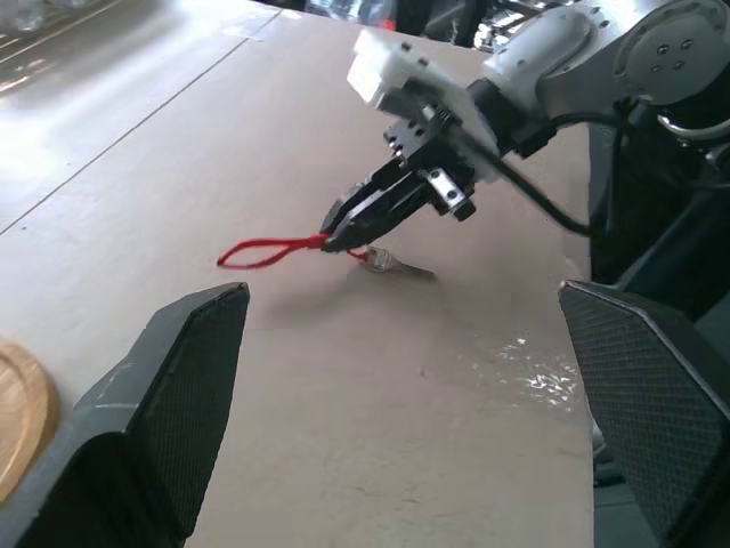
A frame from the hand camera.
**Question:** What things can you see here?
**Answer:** A robot arm, a key on a red cord, a pale table, dark gripper jaws, a black cable and a round wooden object.

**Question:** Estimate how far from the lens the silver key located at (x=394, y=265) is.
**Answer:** Roughly 29 cm

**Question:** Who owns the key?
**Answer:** Can't tell from the photo.

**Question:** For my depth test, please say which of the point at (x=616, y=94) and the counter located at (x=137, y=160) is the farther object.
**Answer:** The counter located at (x=137, y=160)

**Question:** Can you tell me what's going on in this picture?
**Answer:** A robot arm's gripper is holding a key by its red cord over a pale tabletop, with another gripper's dark jaws in the foreground.

